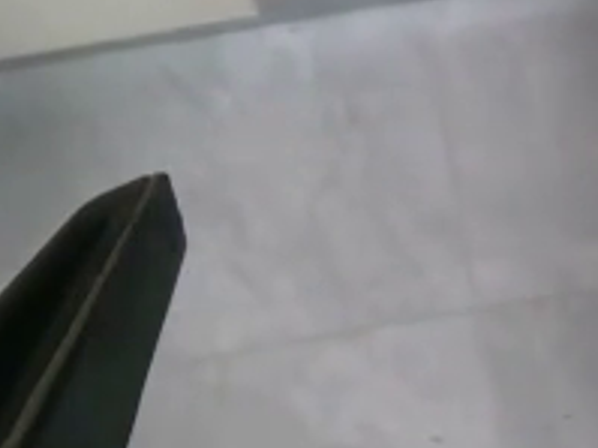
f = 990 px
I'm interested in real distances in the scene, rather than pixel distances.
Can you estimate how far the spot at [202, 121] is from the spot at [377, 281]? Roughly is fine. Reply in plain English.

I'd say 20 centimetres.

From the camera, how far is the spot at [202, 121]? Roughly is fine. Reply in plain English.

I'd estimate 83 centimetres.

Estimate the camera's range to the spot at [524, 344]. Roughly is fine. Reply in plain English.

Close to 73 centimetres.

Any idea how far the spot at [539, 40] is from the spot at [205, 260]? Roughly is fine. Reply in plain English.

Just about 33 centimetres.

If you stretched a string from the spot at [545, 16] straight to the spot at [169, 124], how long would it be? Roughly is fine. Reply in plain English.

Best guess: 33 centimetres.

Could you estimate how far the spot at [539, 40] is from the camera? Roughly is fine. Reply in plain English.

Looks like 81 centimetres.

